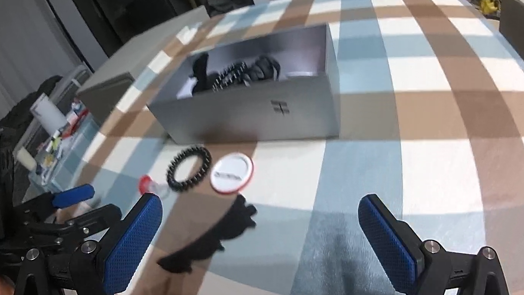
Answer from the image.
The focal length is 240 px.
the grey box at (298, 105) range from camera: 7.0 in
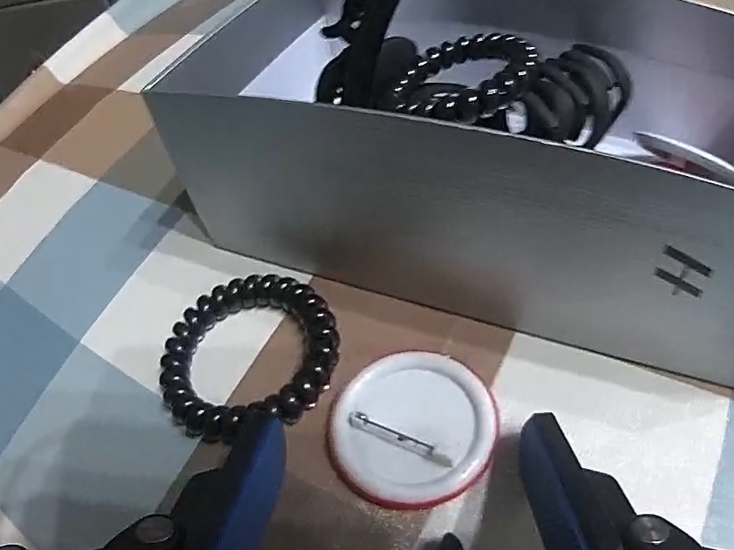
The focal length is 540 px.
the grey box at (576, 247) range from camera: 4.4 in
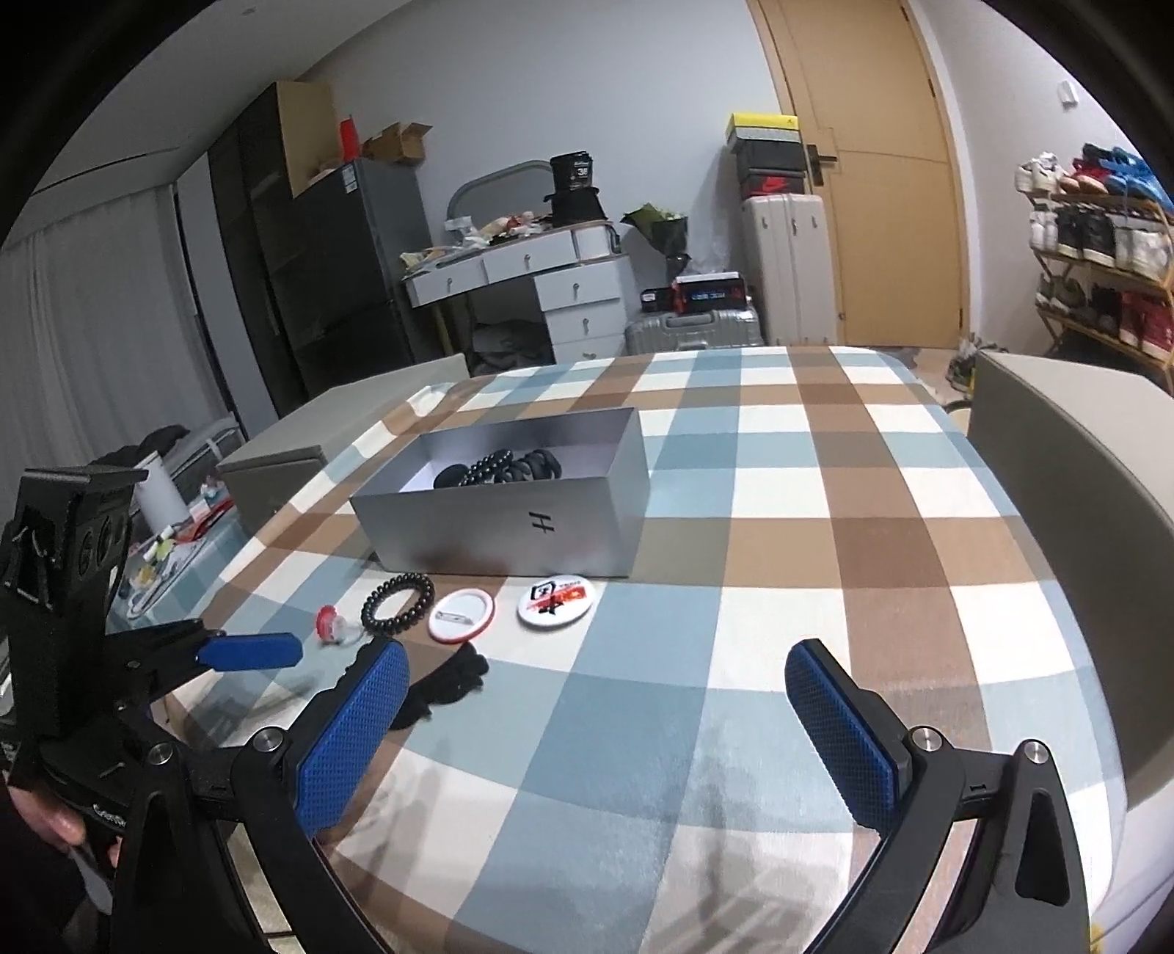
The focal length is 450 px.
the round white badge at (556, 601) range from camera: 9.2 in
